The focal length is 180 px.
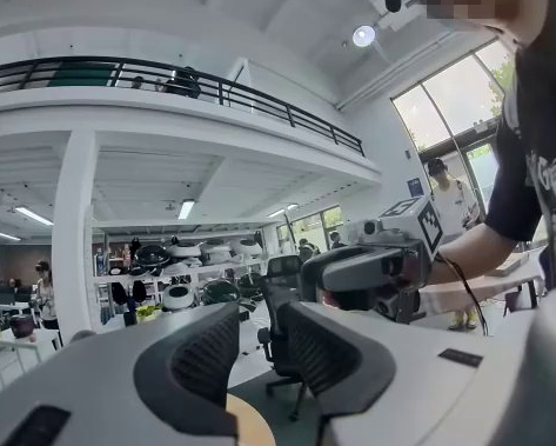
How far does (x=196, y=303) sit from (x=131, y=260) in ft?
2.345

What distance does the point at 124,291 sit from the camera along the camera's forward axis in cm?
137.0

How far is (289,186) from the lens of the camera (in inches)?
156.36

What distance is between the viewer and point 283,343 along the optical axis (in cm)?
129.6

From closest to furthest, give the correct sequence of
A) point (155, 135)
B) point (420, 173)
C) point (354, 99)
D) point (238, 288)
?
point (155, 135) < point (238, 288) < point (420, 173) < point (354, 99)

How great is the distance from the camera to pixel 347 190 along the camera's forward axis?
4720mm

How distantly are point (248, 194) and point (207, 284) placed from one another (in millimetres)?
2574

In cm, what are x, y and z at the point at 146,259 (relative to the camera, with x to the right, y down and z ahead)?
(-104.3, 30.5, 119.3)

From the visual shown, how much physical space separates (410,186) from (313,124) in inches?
99.54

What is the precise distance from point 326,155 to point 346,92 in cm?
302.9

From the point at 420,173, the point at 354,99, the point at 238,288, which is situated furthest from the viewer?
the point at 354,99

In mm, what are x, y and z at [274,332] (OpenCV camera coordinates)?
(-17, 920, 1373)

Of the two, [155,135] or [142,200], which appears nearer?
[155,135]

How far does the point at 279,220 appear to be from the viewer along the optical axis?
199.8cm

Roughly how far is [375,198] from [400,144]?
1.403m

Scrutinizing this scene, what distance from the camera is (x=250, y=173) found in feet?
9.847

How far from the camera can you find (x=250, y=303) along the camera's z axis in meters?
1.582

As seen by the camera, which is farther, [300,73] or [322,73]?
[322,73]

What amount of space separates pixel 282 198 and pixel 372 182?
2.134 meters

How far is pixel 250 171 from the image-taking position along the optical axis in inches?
114.09

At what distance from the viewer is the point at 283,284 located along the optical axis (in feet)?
5.093

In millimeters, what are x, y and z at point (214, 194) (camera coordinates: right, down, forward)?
(-1330, -591, 3550)

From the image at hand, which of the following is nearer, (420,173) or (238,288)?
(238,288)
